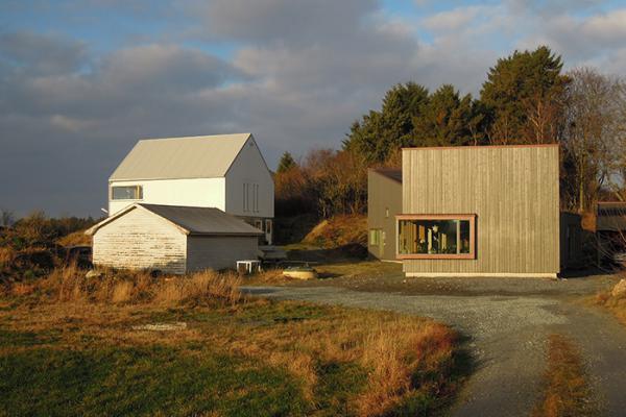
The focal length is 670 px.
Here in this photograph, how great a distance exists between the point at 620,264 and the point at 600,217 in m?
7.65

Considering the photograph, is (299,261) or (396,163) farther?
(396,163)

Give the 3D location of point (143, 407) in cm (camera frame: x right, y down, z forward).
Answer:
(-204, 240, 813)

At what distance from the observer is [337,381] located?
9.10 metres

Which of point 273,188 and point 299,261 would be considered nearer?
point 299,261

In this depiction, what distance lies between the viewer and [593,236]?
35188mm

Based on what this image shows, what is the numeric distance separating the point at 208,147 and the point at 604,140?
24.7 metres

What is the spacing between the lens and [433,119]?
149 ft

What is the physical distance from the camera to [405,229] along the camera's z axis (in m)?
26.9

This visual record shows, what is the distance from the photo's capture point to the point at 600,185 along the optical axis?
41.4m

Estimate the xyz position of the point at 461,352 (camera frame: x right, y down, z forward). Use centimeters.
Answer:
(240, 233, 1089)

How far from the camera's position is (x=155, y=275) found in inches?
1117

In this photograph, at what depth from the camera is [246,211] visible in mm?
44562

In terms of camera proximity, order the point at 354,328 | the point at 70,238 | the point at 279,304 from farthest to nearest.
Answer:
the point at 70,238
the point at 279,304
the point at 354,328

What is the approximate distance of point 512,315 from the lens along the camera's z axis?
50.2ft

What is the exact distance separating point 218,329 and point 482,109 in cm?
3625

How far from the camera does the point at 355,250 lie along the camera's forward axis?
4075 cm

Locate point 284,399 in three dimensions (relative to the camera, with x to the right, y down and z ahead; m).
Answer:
(-0.35, 2.34, 8.25)

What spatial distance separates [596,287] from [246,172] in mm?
27137

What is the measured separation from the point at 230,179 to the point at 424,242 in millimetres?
19120

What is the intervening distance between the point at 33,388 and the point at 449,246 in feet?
64.9

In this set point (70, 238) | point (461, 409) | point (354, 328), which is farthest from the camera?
point (70, 238)

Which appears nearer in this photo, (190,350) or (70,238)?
(190,350)
